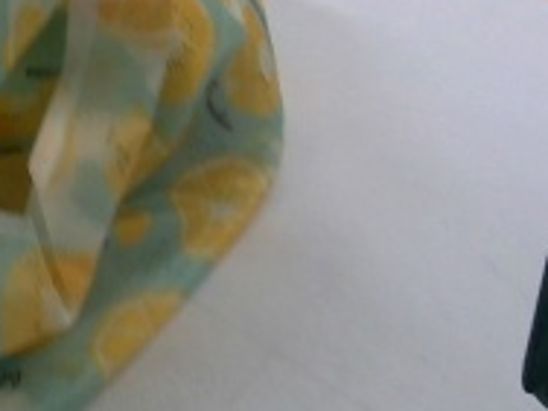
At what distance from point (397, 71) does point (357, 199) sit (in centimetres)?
10.5

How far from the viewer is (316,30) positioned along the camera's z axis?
39.5cm

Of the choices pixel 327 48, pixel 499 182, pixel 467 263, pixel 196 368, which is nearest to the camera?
pixel 196 368

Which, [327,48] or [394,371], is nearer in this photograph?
[394,371]

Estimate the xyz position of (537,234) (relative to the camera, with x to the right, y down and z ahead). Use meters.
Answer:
(0.108, 0.013, 0.290)

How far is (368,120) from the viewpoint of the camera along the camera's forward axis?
1.107ft

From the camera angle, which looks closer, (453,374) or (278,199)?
(453,374)

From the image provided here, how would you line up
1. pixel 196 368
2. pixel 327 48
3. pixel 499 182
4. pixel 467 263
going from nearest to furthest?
1. pixel 196 368
2. pixel 467 263
3. pixel 499 182
4. pixel 327 48

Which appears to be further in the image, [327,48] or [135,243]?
[327,48]

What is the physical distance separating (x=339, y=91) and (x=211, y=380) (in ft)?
0.61

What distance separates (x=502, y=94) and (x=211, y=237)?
183mm

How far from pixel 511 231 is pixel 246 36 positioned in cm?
14.0

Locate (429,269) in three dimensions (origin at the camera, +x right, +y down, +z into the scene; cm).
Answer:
(6.1, 2.6, 27.0)

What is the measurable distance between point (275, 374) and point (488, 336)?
0.08 m

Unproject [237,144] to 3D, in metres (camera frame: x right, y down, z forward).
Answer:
(-0.016, -0.025, 0.267)

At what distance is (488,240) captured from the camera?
28.4 centimetres

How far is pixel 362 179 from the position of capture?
1.008 ft

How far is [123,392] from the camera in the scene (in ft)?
0.73

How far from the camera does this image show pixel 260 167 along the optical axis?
281 millimetres

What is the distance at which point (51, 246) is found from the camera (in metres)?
0.18

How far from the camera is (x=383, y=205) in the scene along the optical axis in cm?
29.6

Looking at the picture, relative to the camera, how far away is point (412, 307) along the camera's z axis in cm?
25.7

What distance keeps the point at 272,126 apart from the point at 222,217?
0.04m
